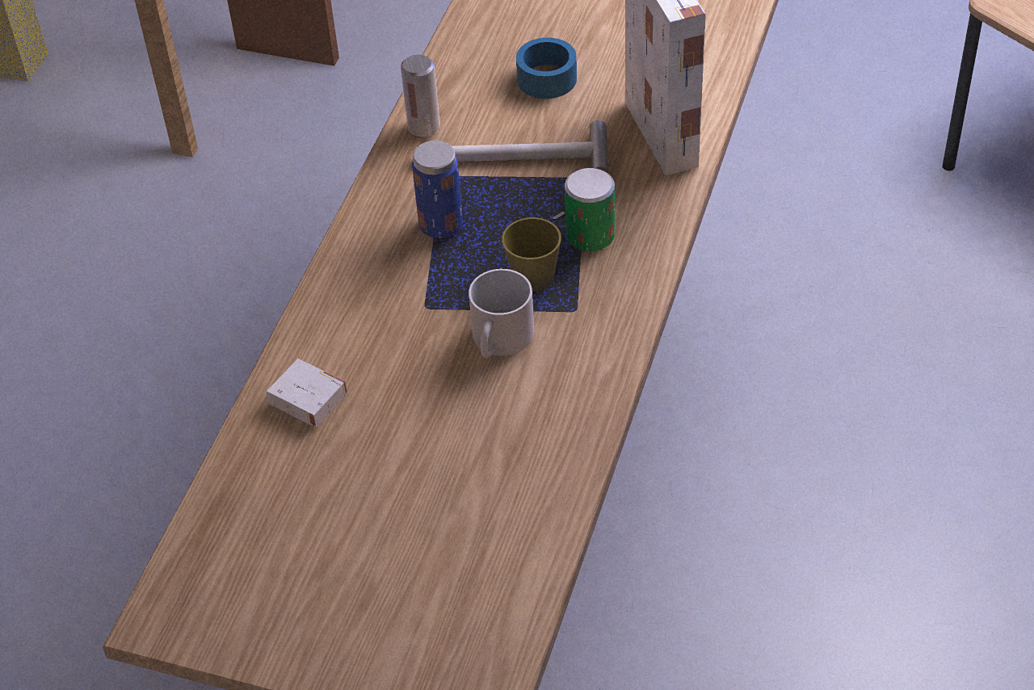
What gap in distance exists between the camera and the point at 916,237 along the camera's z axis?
153.24 inches

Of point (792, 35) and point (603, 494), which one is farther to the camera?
point (792, 35)

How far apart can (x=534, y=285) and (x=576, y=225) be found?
0.113 m

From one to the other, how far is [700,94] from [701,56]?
2.89 inches

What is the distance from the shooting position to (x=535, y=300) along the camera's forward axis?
2.644 m

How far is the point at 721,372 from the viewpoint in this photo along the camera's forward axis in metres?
3.658

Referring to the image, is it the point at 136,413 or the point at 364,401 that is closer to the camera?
the point at 364,401

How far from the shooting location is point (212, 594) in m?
2.320

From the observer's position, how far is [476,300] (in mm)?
2581

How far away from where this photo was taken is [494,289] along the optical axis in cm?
259.4

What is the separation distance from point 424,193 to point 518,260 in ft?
0.613

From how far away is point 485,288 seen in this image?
101.73 inches

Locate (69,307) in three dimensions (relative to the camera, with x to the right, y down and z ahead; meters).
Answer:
(-0.963, -0.081, 3.859)

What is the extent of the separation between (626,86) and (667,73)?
0.240 m

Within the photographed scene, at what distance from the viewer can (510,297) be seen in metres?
2.607

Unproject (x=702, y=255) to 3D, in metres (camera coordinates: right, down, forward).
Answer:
(0.402, -0.194, 3.883)

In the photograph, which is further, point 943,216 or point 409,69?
point 943,216
